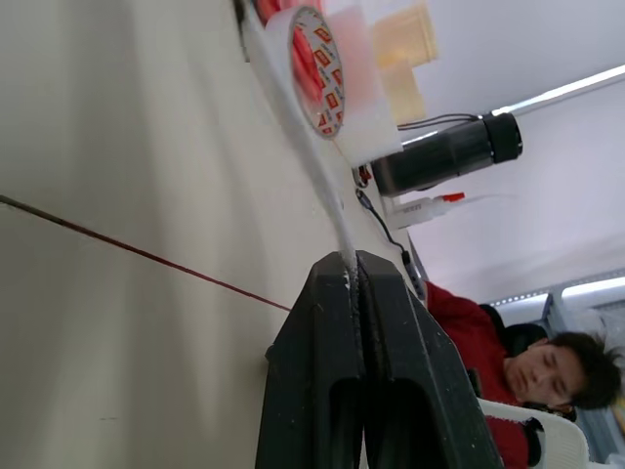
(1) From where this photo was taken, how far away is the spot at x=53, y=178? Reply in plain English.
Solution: The camera is separated from the spot at x=53, y=178 by 0.087 meters.
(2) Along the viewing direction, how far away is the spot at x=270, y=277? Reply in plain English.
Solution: From where the picture was taken, the spot at x=270, y=277 is about 0.171 meters away.
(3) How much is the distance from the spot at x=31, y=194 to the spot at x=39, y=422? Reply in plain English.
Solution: Measured in 3D, the distance from the spot at x=31, y=194 to the spot at x=39, y=422 is 0.046 meters.
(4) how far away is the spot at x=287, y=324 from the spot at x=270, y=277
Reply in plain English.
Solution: The distance from the spot at x=270, y=277 to the spot at x=287, y=324 is 0.101 meters.
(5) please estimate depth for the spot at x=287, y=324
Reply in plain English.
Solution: The camera is separated from the spot at x=287, y=324 by 0.071 meters.
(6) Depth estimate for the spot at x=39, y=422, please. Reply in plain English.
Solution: Measured from the camera, the spot at x=39, y=422 is 0.069 meters away.
